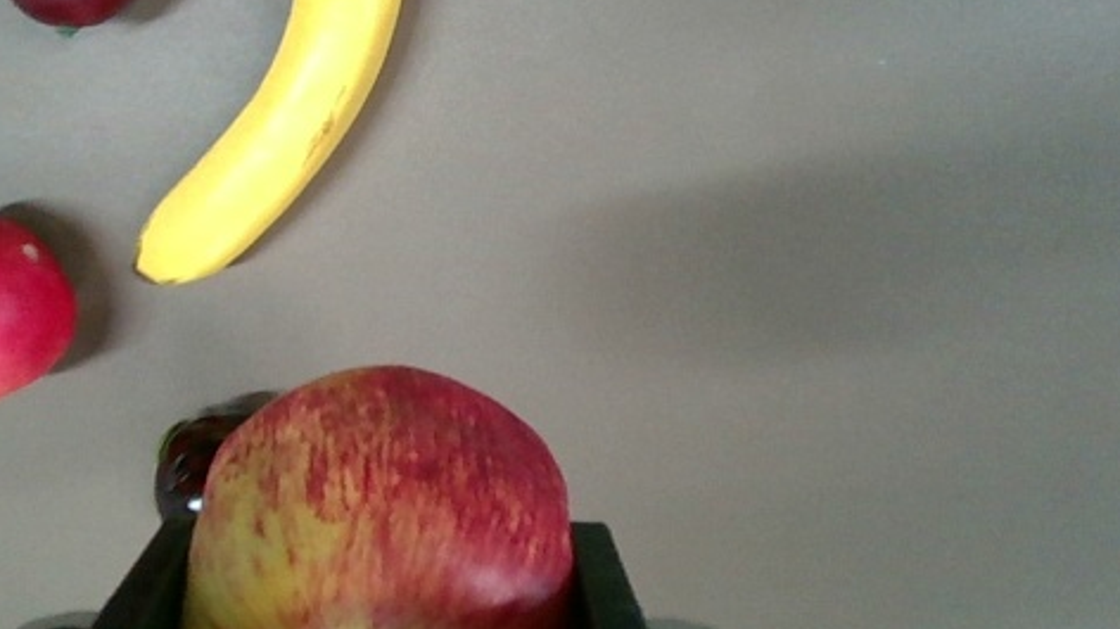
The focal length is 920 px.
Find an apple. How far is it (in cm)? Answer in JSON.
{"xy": [378, 604], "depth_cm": 12.5}
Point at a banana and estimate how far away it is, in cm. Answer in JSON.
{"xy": [300, 115], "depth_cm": 32.2}
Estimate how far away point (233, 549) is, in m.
0.13
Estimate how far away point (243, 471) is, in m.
0.14
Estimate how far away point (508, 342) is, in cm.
37.2
